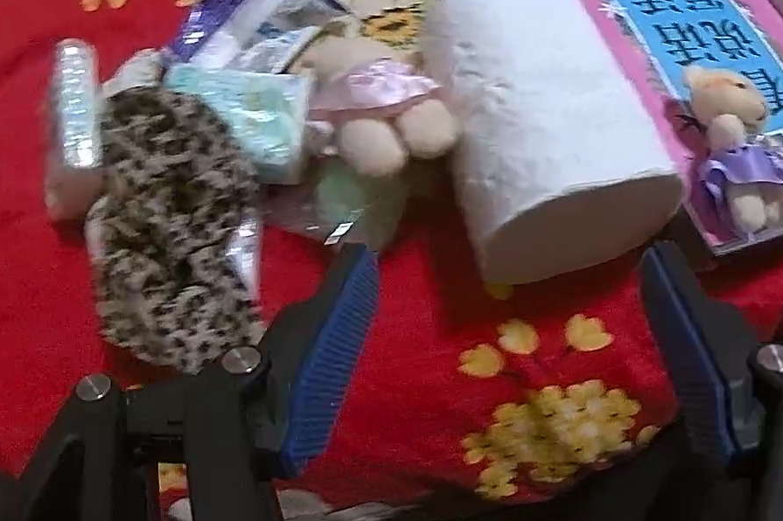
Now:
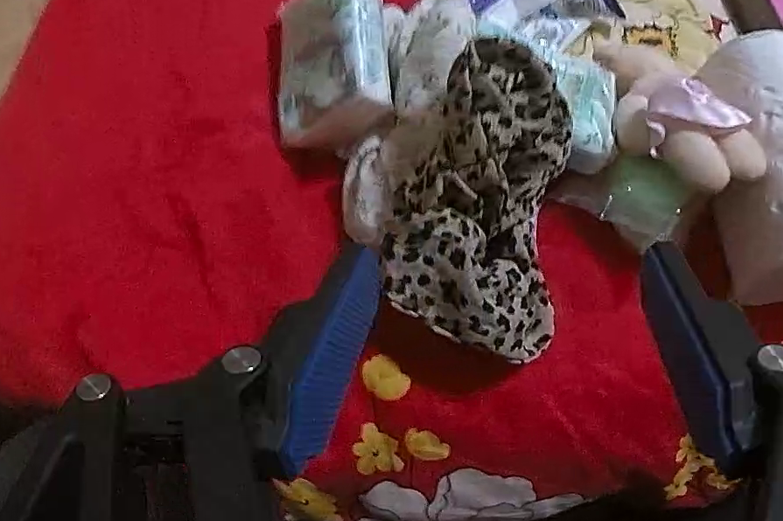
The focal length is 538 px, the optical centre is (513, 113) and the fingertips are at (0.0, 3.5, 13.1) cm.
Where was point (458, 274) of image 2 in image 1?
[134, 304]
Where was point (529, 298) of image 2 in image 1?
[223, 318]
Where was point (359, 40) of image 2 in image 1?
[68, 120]
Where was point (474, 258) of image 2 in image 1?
[147, 289]
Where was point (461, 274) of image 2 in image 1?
[135, 305]
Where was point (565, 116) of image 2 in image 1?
[214, 142]
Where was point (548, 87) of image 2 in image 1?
[182, 121]
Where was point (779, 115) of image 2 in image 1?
[473, 72]
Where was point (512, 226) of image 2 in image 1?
[187, 255]
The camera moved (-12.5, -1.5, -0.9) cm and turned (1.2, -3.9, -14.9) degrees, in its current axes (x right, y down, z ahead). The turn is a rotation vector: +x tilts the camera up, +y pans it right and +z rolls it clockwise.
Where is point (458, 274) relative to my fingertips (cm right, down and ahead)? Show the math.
Same point in image 1: (134, 304)
Lens distortion: too large to triangulate
Depth: about 16.9 cm
Right of the camera: about -1.8 cm
Down from the camera: about 5.2 cm
Offset = (right, down, depth) - fingertips = (-1.8, 5.2, 16.9) - (0.0, 3.5, 13.1) = (-1.8, 1.7, 3.8) cm
Would the fingertips close on that exact spot? no
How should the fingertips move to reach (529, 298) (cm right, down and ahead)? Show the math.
Same point in image 1: (223, 318)
Lens distortion: too large to triangulate
Depth: about 18.9 cm
Right of the camera: about 0.6 cm
Down from the camera: about 6.8 cm
Offset = (right, down, depth) - fingertips = (0.6, 6.8, 18.9) - (0.0, 3.5, 13.1) = (0.6, 3.3, 5.8) cm
Would the fingertips close on that exact spot? no
